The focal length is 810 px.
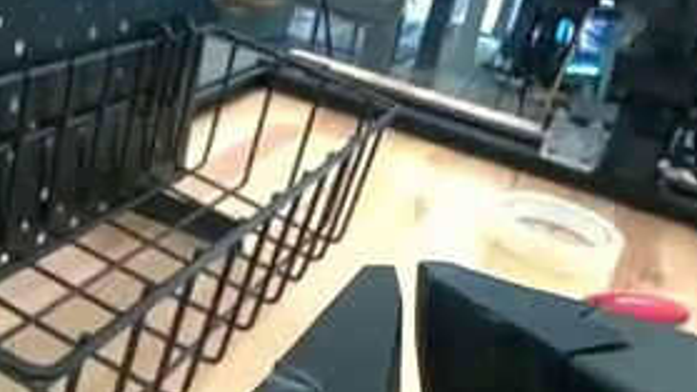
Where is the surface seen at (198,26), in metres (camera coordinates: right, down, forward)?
(-0.088, -0.100, 0.469)

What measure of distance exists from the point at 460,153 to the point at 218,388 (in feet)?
1.338

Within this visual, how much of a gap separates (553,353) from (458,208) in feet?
1.837

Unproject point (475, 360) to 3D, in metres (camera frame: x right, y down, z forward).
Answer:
(0.012, 0.015, 0.077)

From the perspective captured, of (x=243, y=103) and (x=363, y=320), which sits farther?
(x=243, y=103)

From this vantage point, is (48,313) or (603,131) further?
(603,131)

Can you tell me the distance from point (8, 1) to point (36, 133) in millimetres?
67

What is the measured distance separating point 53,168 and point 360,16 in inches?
76.91

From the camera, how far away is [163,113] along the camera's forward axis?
18.56 inches

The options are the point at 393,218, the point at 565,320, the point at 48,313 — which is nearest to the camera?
the point at 565,320

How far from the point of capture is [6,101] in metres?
0.342

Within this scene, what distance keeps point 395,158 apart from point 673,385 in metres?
0.630

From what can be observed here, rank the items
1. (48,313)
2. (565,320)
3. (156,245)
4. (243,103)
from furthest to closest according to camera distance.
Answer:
(243,103) > (156,245) > (48,313) > (565,320)

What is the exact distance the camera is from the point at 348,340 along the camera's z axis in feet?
0.248

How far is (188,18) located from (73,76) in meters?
0.102

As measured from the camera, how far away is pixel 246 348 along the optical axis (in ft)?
1.316

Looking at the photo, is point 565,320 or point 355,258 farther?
point 355,258

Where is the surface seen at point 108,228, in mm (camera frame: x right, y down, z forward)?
(-137, 18, 461)

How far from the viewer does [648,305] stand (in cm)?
53.1

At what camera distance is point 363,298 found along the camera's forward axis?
0.089m

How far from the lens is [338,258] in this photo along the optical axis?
0.502 metres

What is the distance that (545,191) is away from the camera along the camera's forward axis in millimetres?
700

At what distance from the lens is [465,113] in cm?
78.1
